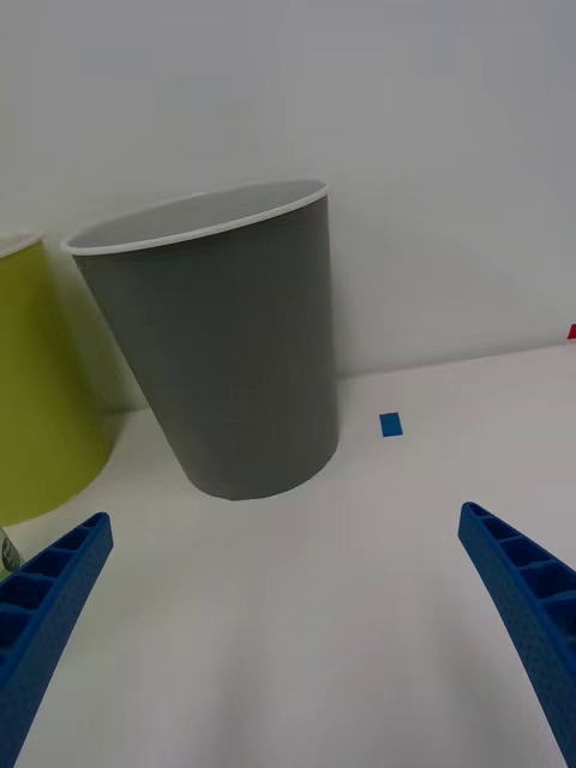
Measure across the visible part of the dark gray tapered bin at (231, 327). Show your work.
True span ≈ 28.5 cm
Edges: (191, 196), (244, 498)
Span in pixels = sqrt((244 - 191)^2 + (498 - 196)^2) = 307 px
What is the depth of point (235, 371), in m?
0.336
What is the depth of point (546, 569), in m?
0.115
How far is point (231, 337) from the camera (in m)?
0.320
